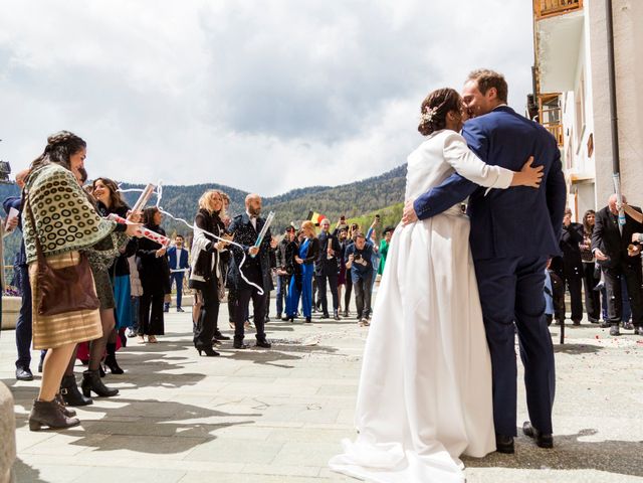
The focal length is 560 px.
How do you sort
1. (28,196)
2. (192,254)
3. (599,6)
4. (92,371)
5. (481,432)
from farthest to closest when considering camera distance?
(599,6)
(192,254)
(92,371)
(28,196)
(481,432)

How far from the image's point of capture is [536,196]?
125 inches

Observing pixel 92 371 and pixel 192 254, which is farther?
pixel 192 254

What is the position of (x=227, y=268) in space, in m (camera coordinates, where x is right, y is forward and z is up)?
(-1.39, 8.28, -0.40)

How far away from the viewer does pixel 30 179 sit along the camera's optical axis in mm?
3758

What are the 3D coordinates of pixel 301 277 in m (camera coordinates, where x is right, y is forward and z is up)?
(-0.44, 12.41, -0.79)

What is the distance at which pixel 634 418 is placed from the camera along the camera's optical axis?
3.70 metres

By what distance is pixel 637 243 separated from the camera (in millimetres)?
8477

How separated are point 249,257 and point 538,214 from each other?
196 inches

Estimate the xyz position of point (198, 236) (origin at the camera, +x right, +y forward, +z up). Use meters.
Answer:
(-1.58, 7.19, 0.06)

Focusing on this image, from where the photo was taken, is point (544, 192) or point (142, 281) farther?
point (142, 281)

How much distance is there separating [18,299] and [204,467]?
37.5ft

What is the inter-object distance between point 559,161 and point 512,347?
3.86 feet

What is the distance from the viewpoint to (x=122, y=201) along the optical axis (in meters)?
5.78

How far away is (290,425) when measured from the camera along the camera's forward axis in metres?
3.62

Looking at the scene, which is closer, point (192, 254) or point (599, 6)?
point (192, 254)

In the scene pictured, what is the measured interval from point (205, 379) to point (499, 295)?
3.29m

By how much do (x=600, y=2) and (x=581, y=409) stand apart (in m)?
12.3

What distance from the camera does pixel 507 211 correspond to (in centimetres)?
312

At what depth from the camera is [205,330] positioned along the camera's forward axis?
6.93 m

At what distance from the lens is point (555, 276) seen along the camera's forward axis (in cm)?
765

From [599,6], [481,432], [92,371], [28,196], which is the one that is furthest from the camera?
[599,6]

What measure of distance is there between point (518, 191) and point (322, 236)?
1018cm
